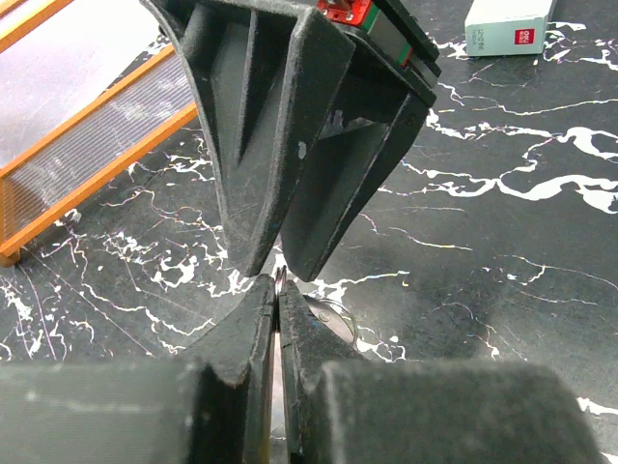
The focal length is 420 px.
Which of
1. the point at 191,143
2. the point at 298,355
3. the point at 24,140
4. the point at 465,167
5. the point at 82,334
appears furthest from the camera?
the point at 24,140

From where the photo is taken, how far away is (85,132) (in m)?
0.501

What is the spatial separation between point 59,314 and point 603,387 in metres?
0.386

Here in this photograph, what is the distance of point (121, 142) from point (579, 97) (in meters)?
0.430

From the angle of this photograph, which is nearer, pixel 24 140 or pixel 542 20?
pixel 542 20

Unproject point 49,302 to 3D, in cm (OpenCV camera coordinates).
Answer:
(-23.8, 6.4, 36.6)

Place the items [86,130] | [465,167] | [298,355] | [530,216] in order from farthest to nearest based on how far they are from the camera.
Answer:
[86,130]
[465,167]
[530,216]
[298,355]

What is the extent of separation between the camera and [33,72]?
54.6cm

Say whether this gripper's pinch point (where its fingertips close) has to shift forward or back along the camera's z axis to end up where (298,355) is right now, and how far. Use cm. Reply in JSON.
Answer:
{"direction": "back", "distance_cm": 6.9}

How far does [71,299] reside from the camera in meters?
0.357

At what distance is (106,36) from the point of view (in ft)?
1.993

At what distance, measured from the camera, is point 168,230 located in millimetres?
364

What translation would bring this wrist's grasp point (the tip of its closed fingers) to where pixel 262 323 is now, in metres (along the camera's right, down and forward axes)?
(0.000, 0.002, -0.050)

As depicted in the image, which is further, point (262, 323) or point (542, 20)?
point (542, 20)

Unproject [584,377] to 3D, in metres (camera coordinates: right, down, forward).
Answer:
(0.127, 0.067, 0.199)

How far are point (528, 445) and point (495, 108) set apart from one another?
1.065 feet

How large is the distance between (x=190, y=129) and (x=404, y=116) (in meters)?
0.341

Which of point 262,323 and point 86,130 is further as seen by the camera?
point 86,130

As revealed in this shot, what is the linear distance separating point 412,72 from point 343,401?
136mm

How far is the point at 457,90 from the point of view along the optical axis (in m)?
0.338

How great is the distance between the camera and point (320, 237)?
15.8 centimetres

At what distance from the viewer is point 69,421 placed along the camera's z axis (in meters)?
0.029

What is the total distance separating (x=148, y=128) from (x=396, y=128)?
0.371m

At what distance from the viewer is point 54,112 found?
0.573 m

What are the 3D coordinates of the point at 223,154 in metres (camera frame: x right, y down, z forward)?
(-0.030, -0.027, 0.144)

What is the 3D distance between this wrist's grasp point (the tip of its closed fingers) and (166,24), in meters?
0.104

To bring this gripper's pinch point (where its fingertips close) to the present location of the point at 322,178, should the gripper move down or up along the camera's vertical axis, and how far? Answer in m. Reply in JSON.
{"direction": "up", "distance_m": 0.040}
